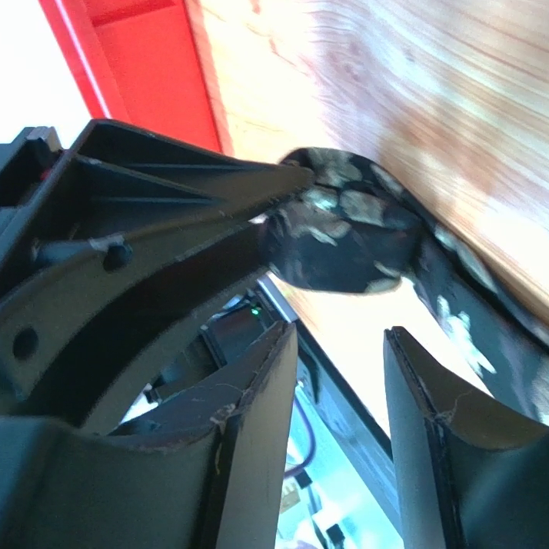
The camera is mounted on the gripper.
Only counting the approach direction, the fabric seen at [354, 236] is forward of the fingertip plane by 38 millimeters.
